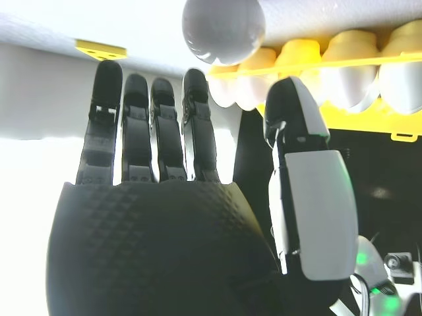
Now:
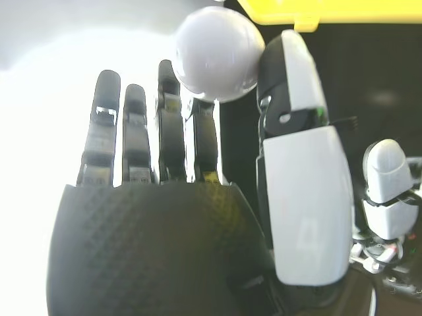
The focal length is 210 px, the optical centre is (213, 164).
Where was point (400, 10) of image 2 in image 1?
[369, 126]
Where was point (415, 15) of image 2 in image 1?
[379, 130]
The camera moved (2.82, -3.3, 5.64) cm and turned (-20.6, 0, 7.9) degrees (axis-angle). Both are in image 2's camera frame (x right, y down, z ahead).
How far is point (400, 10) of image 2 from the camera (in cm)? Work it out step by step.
Same point in image 1: (369, 126)
Lens distortion: too large to triangulate
Depth by eye ≈ 15.4 cm
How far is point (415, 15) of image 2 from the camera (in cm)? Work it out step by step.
Same point in image 1: (379, 130)
Lens distortion: too large to triangulate
Depth by eye ≈ 15.1 cm
